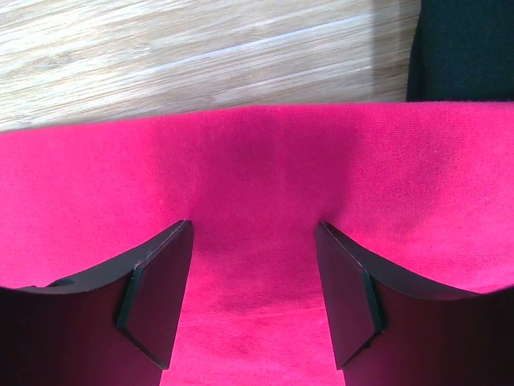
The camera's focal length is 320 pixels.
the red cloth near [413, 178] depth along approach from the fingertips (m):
0.005
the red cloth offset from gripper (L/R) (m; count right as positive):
0.067
